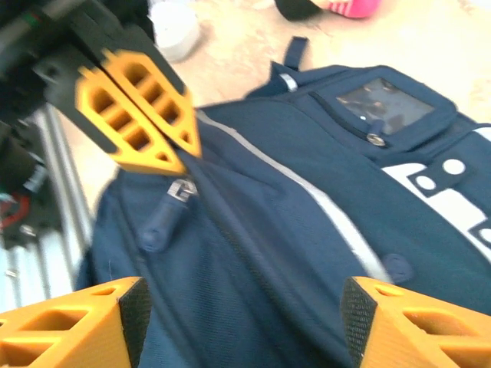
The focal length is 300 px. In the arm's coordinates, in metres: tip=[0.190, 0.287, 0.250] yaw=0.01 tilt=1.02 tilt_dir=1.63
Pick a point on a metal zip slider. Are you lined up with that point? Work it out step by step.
Metal zip slider: at (157, 231)
Spot straight below the gripper: (265, 342)
Error right in the picture ≈ -0.051 m
Error up in the picture ≈ 0.040 m
Picture right, in the arm's axes = (cos(yaw), sin(yaw)) = (cos(0.01), sin(0.01)) = (1.000, 0.010)
Picture up, in the arm's axes = (-sin(yaw), cos(yaw)) = (-0.010, 1.000)
Move = error right * picture right + error up * picture up = -0.051 * (1.000, 0.010) + 0.040 * (-0.010, 1.000) = (-0.051, 0.039) m
New position = tip + move = (0.190, 0.287) + (-0.051, 0.039) = (0.139, 0.326) m
Distance to move = sqrt((-0.051)^2 + 0.039^2) = 0.064 m
Lined up (within 0.02 m)? 0.064 >= 0.02, so no
